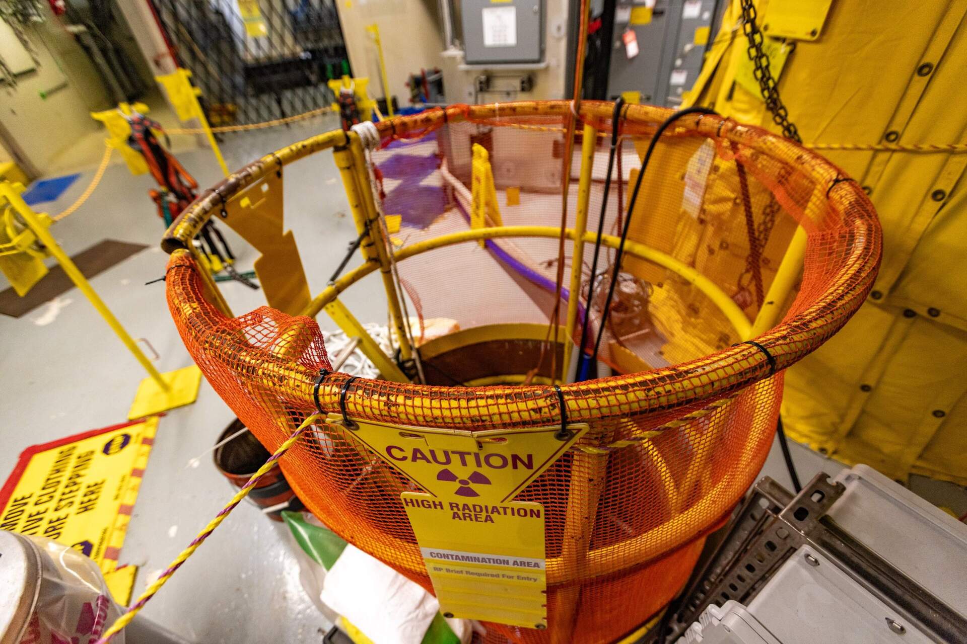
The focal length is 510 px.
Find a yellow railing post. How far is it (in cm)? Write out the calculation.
Position in the image: (578, 243)
Edge pixels: (565, 381), (590, 126)
Apparent size = √((590 - 565)² + (381 - 126)²) = 256 px
Actual size ≈ 68.6 cm
Depth = focal length · actual size / apparent size = 510 · 68.6 / 256 = 136.7 cm
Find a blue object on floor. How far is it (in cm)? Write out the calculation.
Position in the image: (48, 188)
Edge pixels: (23, 200), (79, 176)
Apparent size = √((79 - 23)² + (200 - 176)²) = 61 px
Actual size ≈ 43.2 cm
Depth = focal length · actual size / apparent size = 510 · 43.2 / 61 = 361.2 cm
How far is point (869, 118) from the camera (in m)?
1.12
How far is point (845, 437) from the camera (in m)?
1.41
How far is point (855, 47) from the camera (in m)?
1.09
